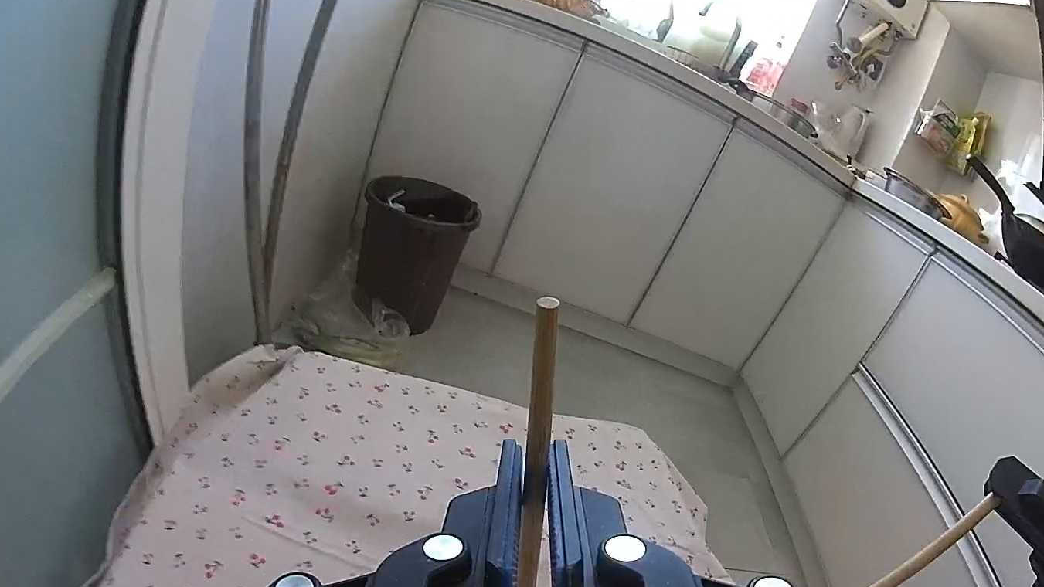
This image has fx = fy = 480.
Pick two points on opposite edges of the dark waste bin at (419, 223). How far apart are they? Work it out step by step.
Physical span ≈ 20.7 cm
Edge pixels: (362, 235), (453, 269)
Span in the image = √((453 − 362)² + (269 − 235)²) = 97 px
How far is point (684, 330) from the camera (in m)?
1.322
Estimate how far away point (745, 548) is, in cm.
89.4
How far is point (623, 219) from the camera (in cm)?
115.2
